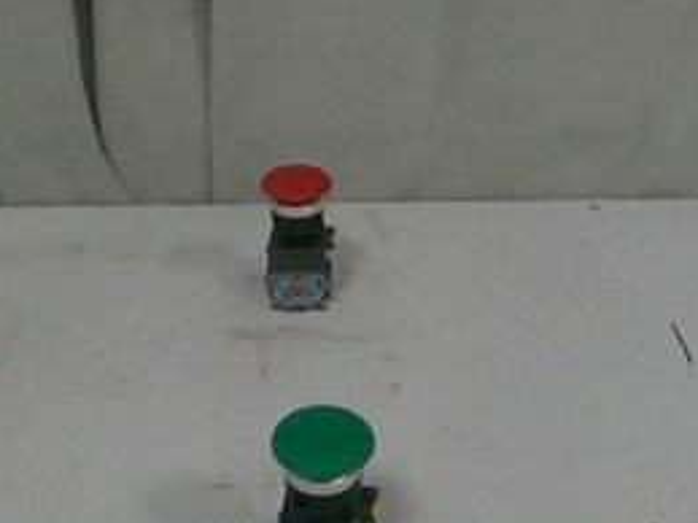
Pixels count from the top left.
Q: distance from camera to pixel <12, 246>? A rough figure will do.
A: 67 centimeters.
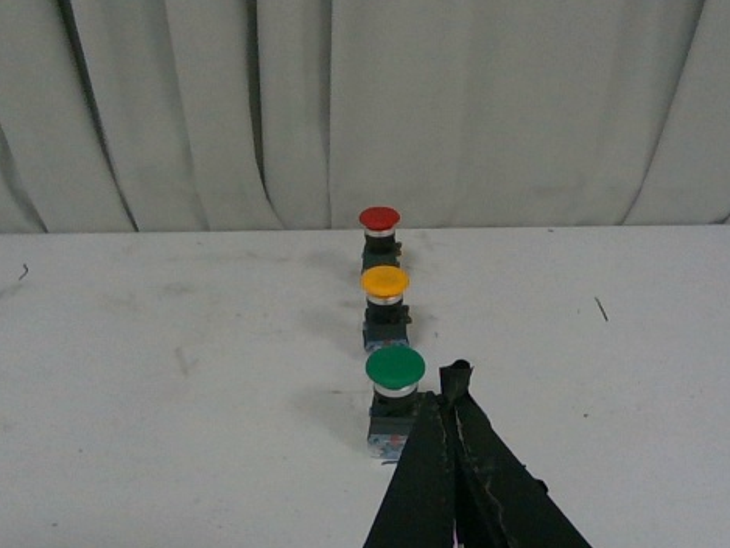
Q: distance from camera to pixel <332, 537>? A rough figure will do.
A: 38 centimeters.
